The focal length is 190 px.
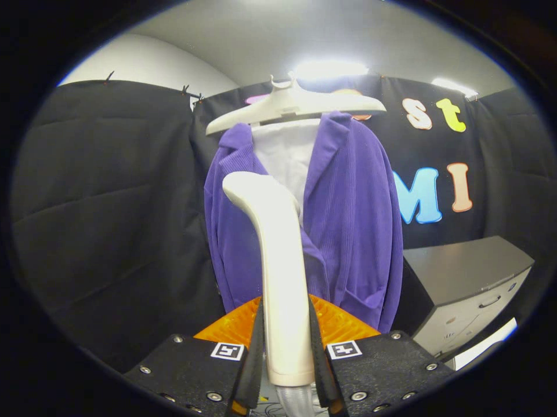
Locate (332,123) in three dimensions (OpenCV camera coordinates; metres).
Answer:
(0.086, -0.162, 0.275)

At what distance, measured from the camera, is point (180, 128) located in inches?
34.40

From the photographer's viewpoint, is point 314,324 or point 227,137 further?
point 227,137

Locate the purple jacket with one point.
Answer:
[354,219]

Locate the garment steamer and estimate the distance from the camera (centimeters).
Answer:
(279, 272), 10.9 centimeters

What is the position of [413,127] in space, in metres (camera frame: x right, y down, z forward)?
(0.677, -0.485, 0.701)

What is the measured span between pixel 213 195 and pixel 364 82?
1038 mm

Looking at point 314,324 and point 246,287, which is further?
point 246,287

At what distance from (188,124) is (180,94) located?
11.27 inches

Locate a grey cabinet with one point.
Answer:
(465,283)

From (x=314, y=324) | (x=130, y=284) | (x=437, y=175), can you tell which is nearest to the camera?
(x=314, y=324)

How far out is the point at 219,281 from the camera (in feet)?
1.236

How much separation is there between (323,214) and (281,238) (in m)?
0.190

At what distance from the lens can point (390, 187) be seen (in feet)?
0.953

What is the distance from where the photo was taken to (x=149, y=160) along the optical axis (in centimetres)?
69.1

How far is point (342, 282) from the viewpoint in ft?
0.895

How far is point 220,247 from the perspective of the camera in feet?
1.175

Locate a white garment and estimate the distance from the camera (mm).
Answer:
[285,153], 325 mm

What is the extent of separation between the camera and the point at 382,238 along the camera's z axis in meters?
0.288

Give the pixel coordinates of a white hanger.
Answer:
(294, 104)

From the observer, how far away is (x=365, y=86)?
2.414 feet

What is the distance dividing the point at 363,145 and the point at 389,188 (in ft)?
0.316
